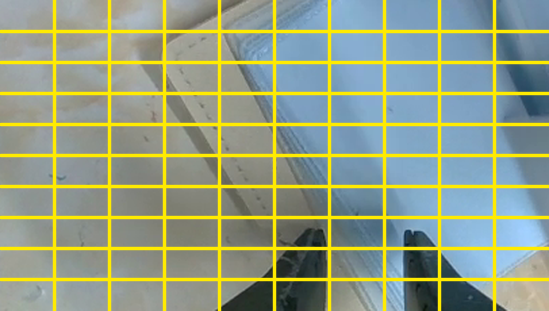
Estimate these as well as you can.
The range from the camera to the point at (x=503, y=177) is 0.160 m.
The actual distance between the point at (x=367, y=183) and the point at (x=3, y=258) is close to 0.088 m.
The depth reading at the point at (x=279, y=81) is 0.146 m.
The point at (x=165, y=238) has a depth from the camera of 0.148 m.
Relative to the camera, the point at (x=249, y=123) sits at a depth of 0.148 m.
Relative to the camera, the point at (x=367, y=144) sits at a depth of 0.152 m.
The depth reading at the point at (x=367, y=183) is 0.154 m.
